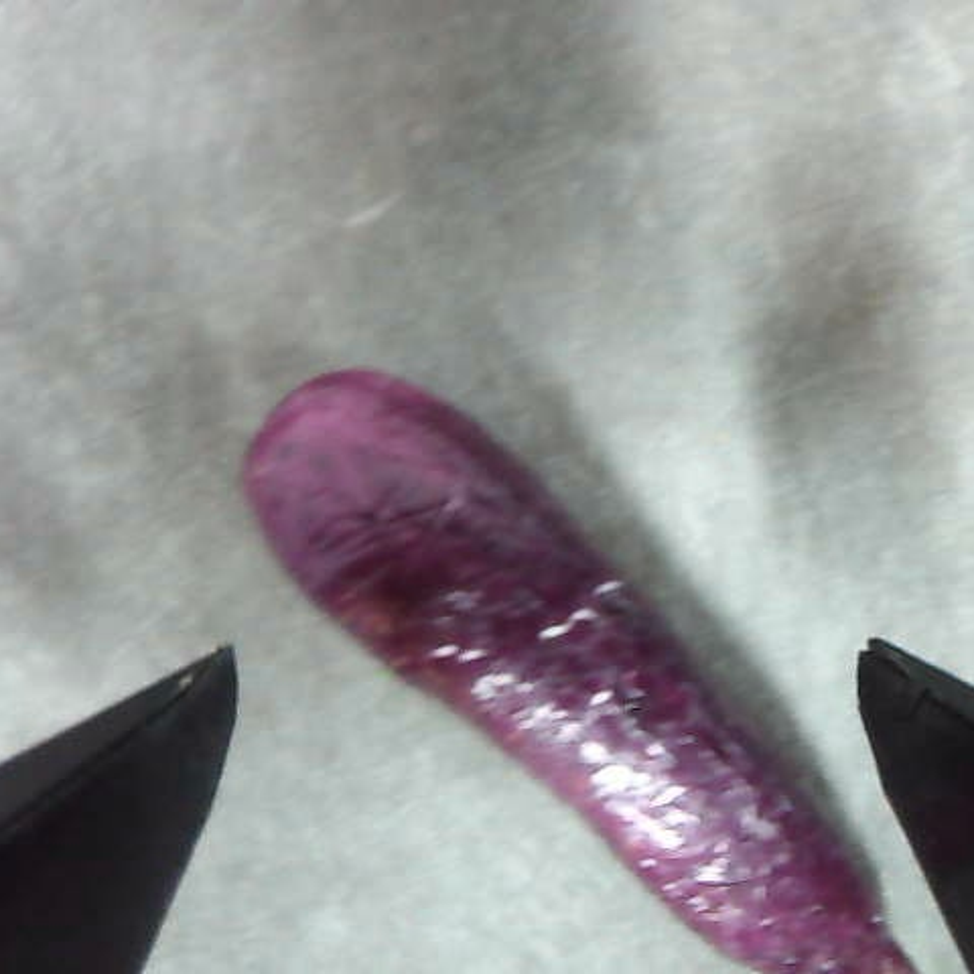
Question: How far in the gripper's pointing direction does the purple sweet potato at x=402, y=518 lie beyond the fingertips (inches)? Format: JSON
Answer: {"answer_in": 0.3}

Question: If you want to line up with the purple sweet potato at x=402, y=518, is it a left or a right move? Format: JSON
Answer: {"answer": "left"}

